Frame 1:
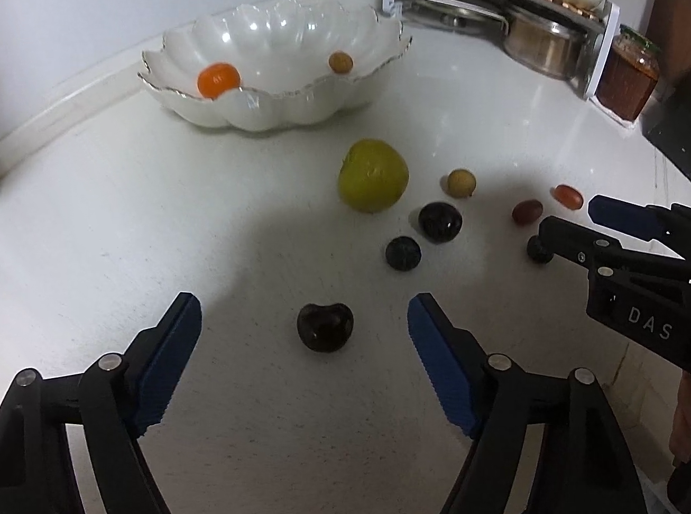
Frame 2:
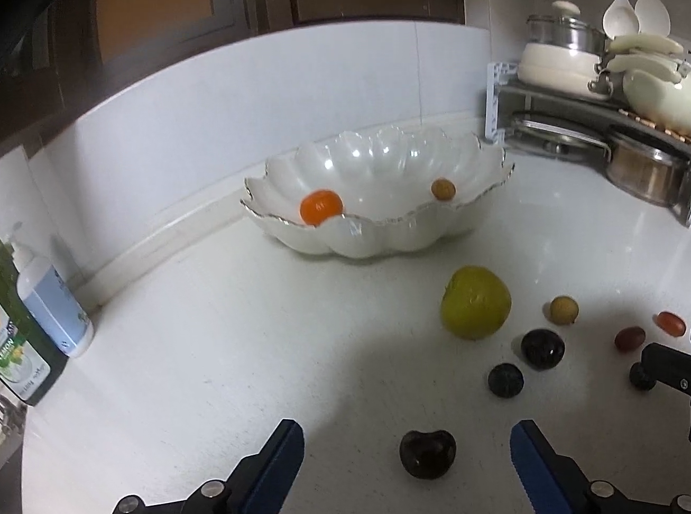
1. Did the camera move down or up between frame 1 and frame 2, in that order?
up
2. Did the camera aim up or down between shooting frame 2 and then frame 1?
down
